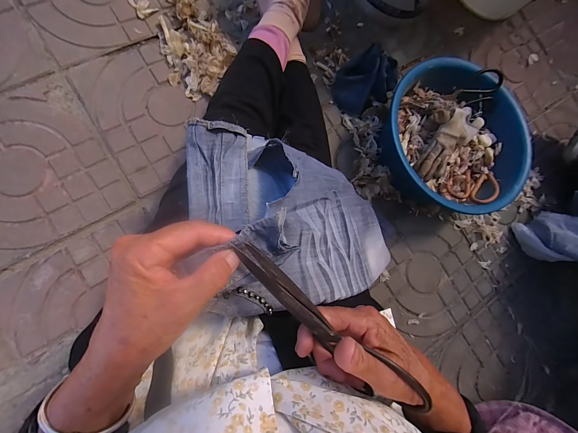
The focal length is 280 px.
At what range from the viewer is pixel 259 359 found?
26.9 centimetres

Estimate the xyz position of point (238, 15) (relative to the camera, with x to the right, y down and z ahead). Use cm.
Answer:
(-12.0, -47.8, 65.3)

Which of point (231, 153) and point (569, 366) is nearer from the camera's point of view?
point (231, 153)

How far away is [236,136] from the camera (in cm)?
38.2

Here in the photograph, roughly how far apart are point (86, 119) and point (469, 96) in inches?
32.98

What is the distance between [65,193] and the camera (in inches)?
21.11

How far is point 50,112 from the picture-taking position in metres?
0.551

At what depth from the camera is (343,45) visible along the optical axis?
696 millimetres

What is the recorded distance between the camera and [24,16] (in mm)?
568

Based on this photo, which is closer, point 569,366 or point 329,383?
point 329,383

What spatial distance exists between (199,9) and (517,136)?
77.2cm

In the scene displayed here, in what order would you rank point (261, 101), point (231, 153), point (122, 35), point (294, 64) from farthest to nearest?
point (122, 35) > point (294, 64) > point (261, 101) > point (231, 153)

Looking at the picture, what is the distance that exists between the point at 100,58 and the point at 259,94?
39.5 cm

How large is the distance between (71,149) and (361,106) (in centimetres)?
62.8

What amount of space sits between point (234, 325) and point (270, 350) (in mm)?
45

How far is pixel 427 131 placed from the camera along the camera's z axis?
605 millimetres

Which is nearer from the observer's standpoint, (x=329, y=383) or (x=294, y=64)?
(x=329, y=383)

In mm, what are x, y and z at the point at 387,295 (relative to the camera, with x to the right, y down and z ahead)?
(221, 178, 619)

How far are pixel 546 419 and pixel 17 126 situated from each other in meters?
1.129

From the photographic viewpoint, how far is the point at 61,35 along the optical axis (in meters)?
0.572

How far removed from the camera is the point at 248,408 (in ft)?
0.596

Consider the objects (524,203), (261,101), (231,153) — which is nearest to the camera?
(231,153)

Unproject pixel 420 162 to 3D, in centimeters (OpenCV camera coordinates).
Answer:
(27.3, -11.3, 57.4)
